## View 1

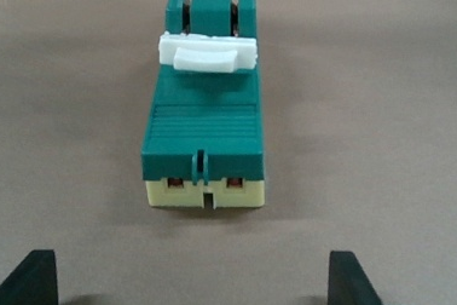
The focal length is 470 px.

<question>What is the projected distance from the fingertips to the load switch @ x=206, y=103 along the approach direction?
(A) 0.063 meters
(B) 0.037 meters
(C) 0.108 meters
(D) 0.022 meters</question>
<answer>D</answer>
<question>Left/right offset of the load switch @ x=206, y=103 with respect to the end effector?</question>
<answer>right 0.004 meters</answer>
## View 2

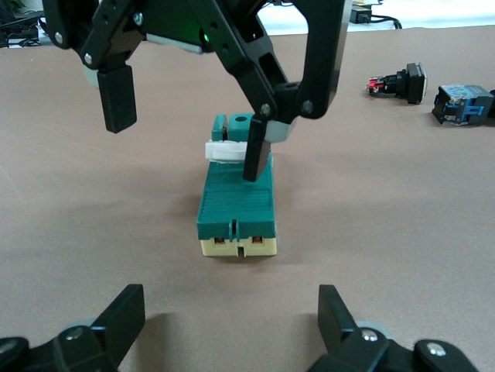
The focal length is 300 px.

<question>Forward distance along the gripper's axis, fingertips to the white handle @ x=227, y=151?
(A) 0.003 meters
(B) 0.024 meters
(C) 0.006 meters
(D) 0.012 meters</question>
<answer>B</answer>
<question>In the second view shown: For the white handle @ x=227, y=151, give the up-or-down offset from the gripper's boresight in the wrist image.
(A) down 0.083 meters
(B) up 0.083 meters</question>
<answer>B</answer>
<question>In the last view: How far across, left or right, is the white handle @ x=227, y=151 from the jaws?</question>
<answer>left 0.004 meters</answer>
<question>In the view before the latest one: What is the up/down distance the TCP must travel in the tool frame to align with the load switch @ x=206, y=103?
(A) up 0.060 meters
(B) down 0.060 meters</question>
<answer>A</answer>
